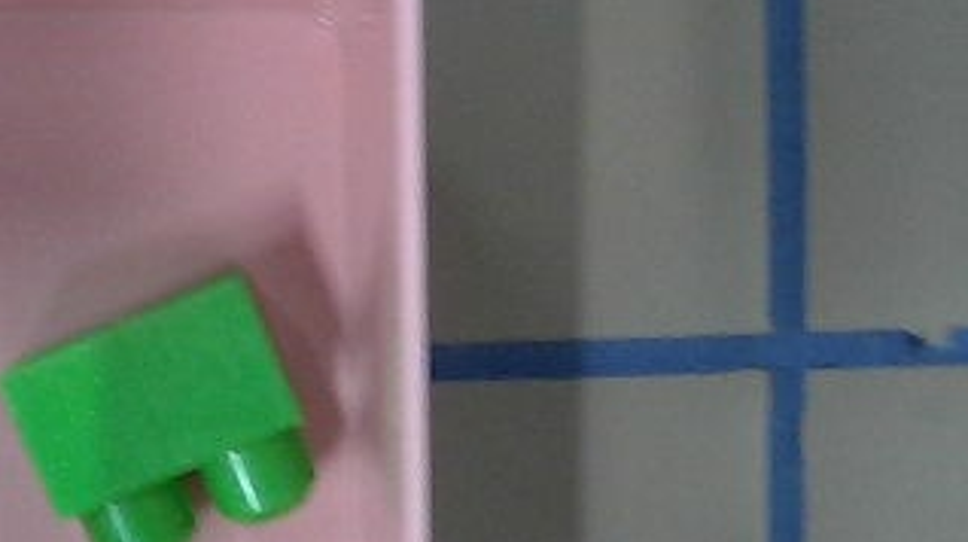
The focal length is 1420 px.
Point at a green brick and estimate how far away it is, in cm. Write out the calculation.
Position in the image: (162, 397)
Edge pixels: (43, 483), (287, 380)
Span in the image = sqrt((287 - 43)^2 + (483 - 380)^2) = 265 px
Physical span: about 6.2 cm
Depth = focal length * physical span / span in the image = 1420 * 6.2 / 265 = 33.2 cm
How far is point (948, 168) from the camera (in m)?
0.36
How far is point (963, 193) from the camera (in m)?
0.36
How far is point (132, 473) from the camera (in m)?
0.33
